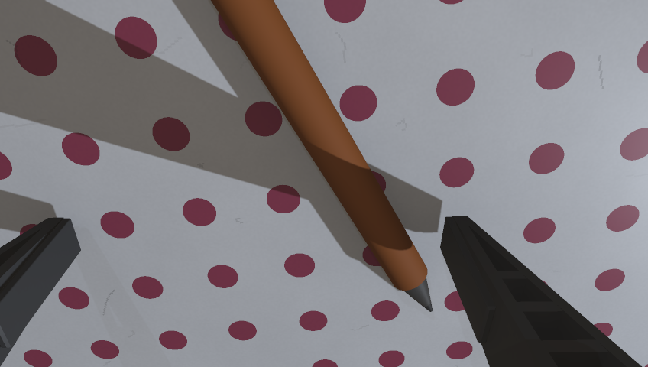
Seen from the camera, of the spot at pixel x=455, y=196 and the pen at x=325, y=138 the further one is the spot at pixel x=455, y=196.
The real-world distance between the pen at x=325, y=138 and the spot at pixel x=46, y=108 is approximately 6.6 centimetres.
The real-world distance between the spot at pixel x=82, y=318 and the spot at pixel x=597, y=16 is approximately 16.1 centimetres.
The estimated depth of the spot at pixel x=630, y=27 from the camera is 9.7 centimetres.
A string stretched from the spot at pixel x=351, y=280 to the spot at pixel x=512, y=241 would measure 4.8 centimetres.
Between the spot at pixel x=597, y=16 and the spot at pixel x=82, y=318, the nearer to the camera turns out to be the spot at pixel x=597, y=16.
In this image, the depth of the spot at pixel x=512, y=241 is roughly 12.6 centimetres.
